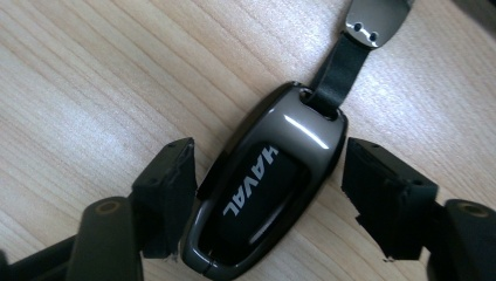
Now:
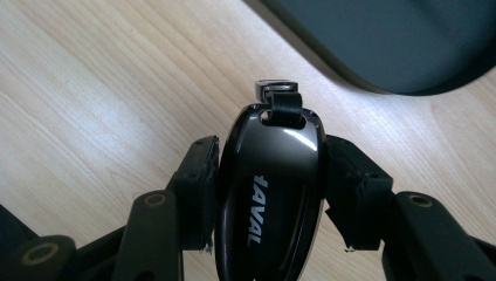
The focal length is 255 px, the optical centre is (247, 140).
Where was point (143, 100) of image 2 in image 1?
[125, 107]
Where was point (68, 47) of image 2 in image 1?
out of view
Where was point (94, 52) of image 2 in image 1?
[18, 15]
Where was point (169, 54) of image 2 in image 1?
[170, 12]
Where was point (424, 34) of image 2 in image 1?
out of view
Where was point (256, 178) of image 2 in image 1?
moved
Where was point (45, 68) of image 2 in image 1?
out of view
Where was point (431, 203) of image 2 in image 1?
on the gripper
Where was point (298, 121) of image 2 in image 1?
on the gripper
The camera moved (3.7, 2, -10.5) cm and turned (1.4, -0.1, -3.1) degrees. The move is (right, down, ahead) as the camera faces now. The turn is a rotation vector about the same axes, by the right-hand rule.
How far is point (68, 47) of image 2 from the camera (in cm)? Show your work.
Same point in image 1: out of view, so can't triangulate
Depth ≈ 21.2 cm
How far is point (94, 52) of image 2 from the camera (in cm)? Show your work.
Same point in image 1: (18, 15)
Lens distortion: small
With the camera's turn undone = (18, 15) rotated by (-1.4, 0.1, 3.1) degrees = (28, 11)
Parallax in x = 28 - 94 = -66 px
Pixels from centre = 28 - 247 = -219 px
Depth = (focal length * move right - pixels from centre * move ahead) / parallax = (255 * 3.7 - (-219) * (-10.5)) / (-66) = (943.5 - 2299.5) / (-66) = -1356 / (-66) = 20.5 cm
